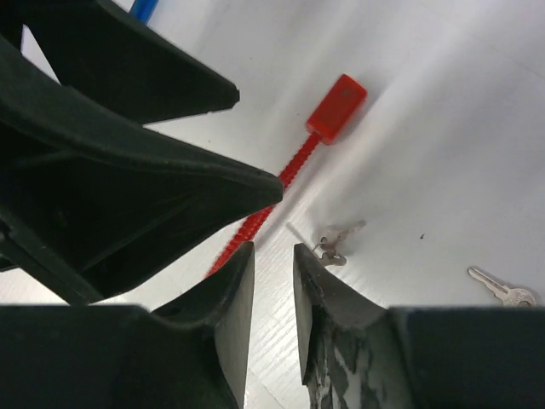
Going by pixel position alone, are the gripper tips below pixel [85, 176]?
yes
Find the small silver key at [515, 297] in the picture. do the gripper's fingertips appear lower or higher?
higher
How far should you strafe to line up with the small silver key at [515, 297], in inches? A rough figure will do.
5 in right
